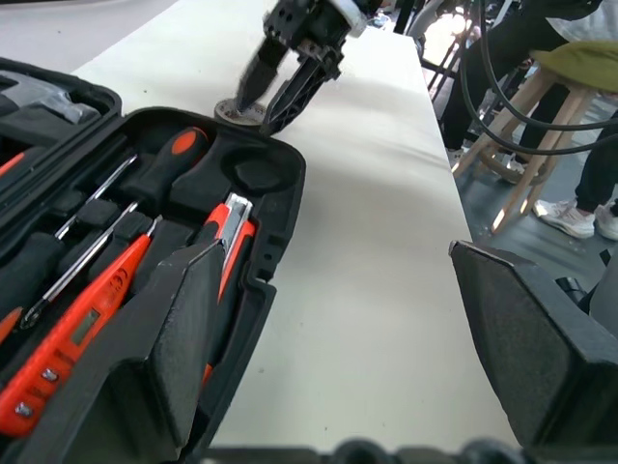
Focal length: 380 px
Q: Compute the depth of the small orange screwdriver near (72, 334) in camera coordinates.
A) 162 mm
B) 282 mm
A: A
Q: Find the depth of the spot at (144, 340).
A) 61 mm
B) 101 mm
A: A
Q: Along the viewing direction, how far away is the spot at (207, 187)?
A) 119 mm
B) 244 mm
A: B
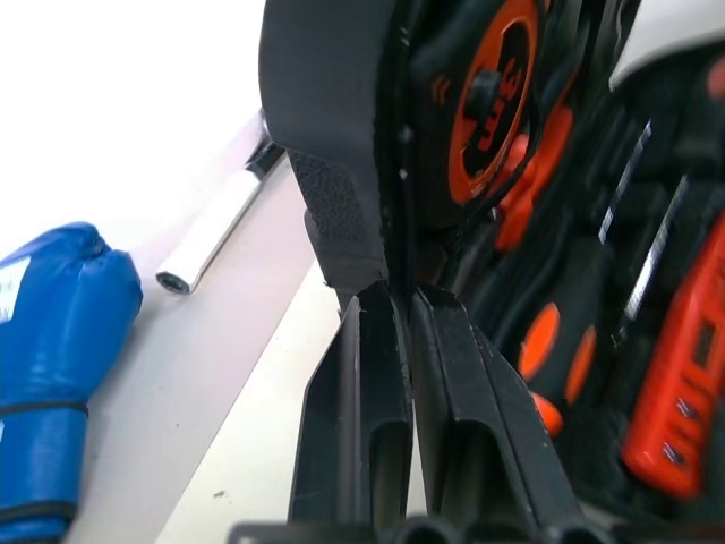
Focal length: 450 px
Q: Compute the depth of the spot at (390, 377) in camera coordinates.
A) 138 mm
B) 294 mm
C) 64 mm
D) 629 mm
A: C
Q: Find the depth of the spot at (88, 268).
A) 223 mm
B) 393 mm
C) 126 mm
A: A
Q: Along the viewing direction, how far away is the spot at (224, 247)?
A) 147 mm
B) 485 mm
C) 81 mm
D) 267 mm
A: D
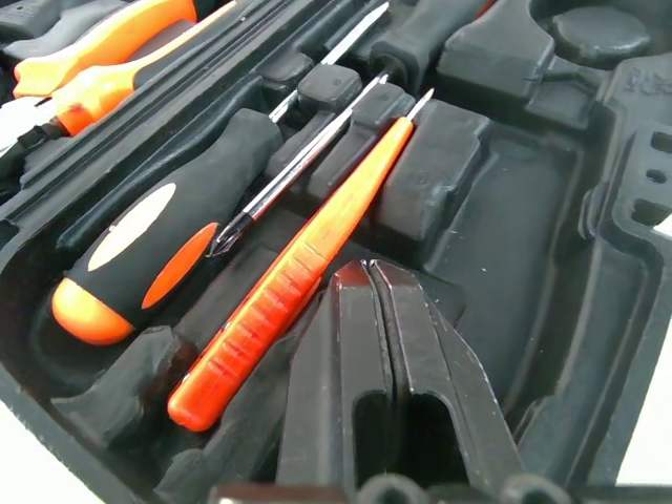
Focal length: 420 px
Q: Compute the depth of the orange-and-black handle near (138, 252) in camera coordinates.
A) 59 mm
B) 33 mm
C) 106 mm
A: C
Q: Find the depth of the small orange screwdriver near (294, 274).
A) 52 mm
B) 27 mm
C) 14 mm
D) 100 mm
A: D
Q: Along the viewing direction, how far away is the spot at (578, 455)?
A) 51 mm
B) 116 mm
C) 77 mm
A: C
